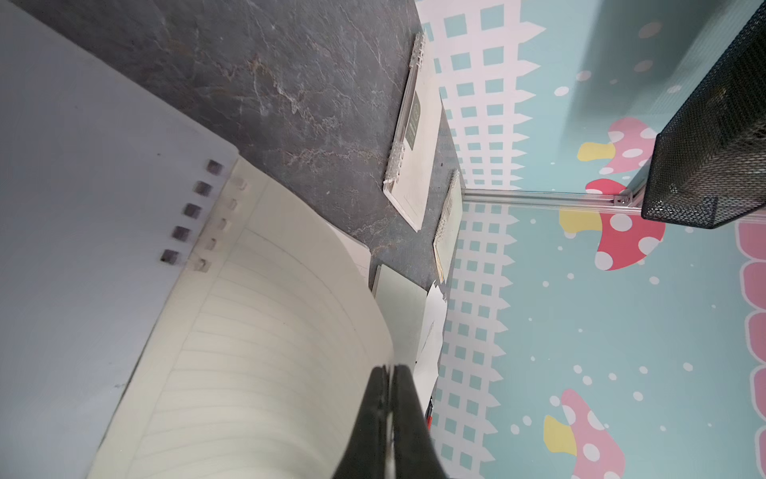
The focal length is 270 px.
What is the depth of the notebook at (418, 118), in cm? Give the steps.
True size ≈ 21.4 cm
Opposite edges: (401, 214), (430, 53)
Size in the image = √((430 − 401)² + (214 − 53)²) = 164 px
Depth = focal length × true size / size in the image = 270 × 21.4 / 164 = 35.2 cm
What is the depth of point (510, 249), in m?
0.800
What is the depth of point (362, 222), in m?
0.272
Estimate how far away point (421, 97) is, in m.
0.350
